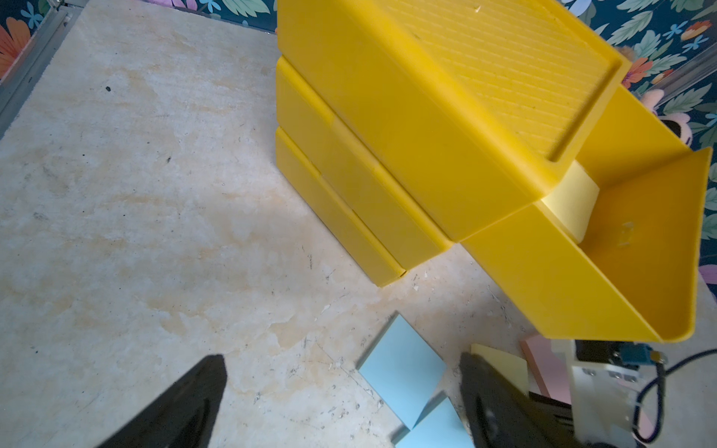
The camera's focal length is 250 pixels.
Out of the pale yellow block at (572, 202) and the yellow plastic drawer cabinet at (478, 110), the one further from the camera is the pale yellow block.
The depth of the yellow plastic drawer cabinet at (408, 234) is 21 cm.
